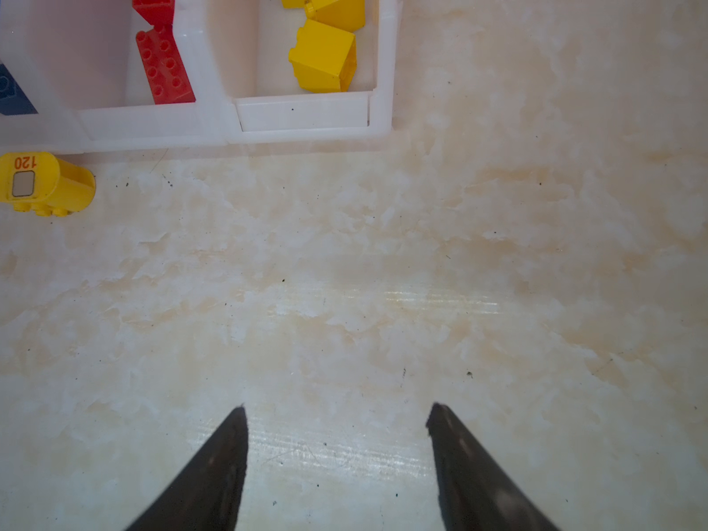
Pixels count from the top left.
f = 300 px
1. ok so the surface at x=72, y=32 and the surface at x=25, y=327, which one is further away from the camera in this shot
The surface at x=25, y=327.
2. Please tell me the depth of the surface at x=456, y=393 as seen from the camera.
~21.9 centimetres.
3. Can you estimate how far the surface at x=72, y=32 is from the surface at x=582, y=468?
~45.5 centimetres.
